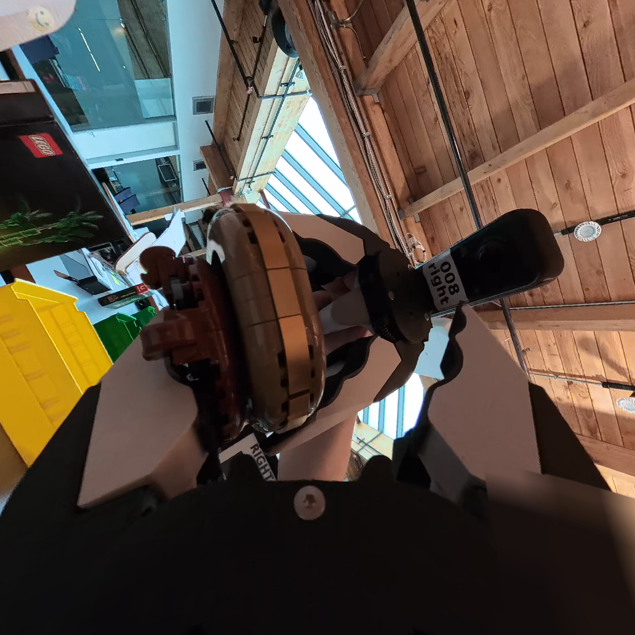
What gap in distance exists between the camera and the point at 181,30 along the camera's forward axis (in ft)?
12.59

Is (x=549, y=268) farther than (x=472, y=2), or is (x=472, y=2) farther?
(x=472, y=2)

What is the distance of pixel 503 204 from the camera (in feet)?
7.09

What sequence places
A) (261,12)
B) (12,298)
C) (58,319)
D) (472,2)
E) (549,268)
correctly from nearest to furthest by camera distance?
(549,268) → (12,298) → (58,319) → (472,2) → (261,12)

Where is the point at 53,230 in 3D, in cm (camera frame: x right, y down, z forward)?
(-36.2, -11.9, 36.6)

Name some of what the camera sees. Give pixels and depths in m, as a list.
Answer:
- black box (41,192): 0.319 m
- yellow bin (41,360): 0.402 m
- model (271,319): 0.085 m
- green bin (116,329): 0.773 m

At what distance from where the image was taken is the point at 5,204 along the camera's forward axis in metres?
0.31

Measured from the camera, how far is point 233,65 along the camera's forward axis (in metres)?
4.48

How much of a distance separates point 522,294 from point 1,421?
2997 millimetres

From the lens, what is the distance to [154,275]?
0.10 m

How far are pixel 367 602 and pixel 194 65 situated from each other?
21.091 ft

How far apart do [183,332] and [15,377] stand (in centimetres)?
51.9

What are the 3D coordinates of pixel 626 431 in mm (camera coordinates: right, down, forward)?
(2450, 906, 2112)

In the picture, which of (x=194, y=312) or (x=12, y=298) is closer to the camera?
(x=194, y=312)

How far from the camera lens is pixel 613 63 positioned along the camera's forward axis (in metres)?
1.45

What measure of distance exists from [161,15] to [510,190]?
16.770 feet

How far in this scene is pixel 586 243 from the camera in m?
1.85

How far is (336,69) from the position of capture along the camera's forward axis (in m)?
2.48
